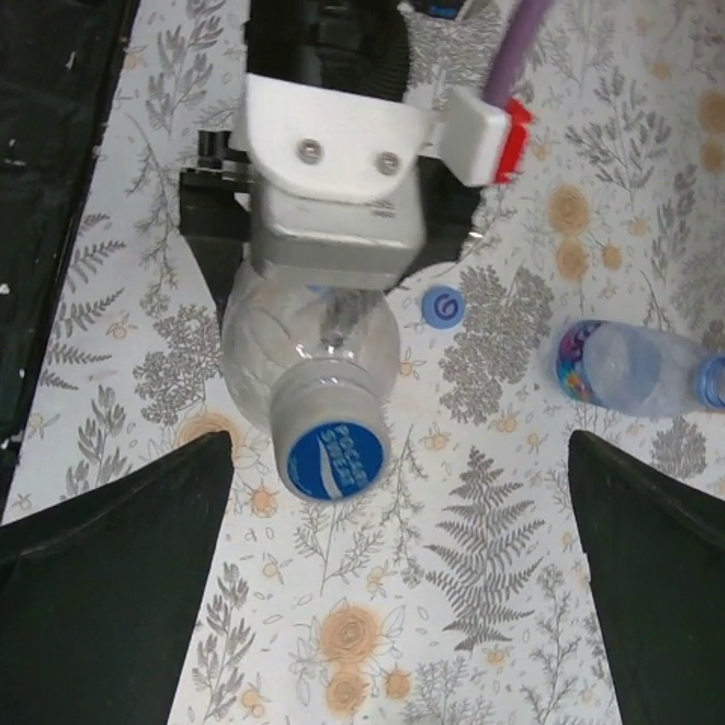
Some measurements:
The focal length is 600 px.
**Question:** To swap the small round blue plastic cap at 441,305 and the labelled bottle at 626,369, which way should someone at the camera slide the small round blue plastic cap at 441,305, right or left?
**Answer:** Right.

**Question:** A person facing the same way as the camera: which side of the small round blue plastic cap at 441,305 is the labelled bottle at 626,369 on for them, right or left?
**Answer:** Right.

